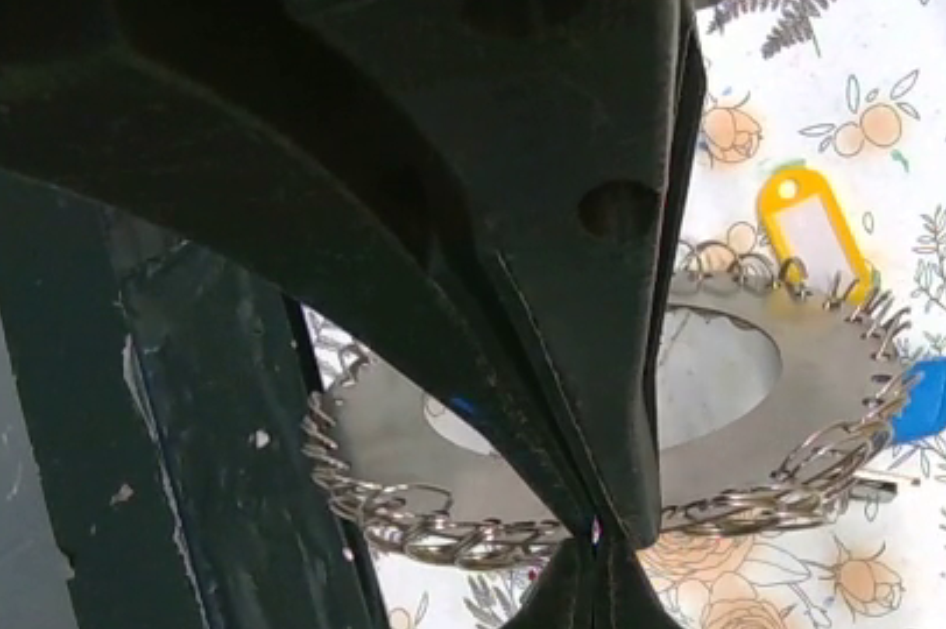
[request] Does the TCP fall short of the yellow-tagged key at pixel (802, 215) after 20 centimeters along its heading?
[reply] No.
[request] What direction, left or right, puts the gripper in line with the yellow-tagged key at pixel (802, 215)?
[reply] Right.
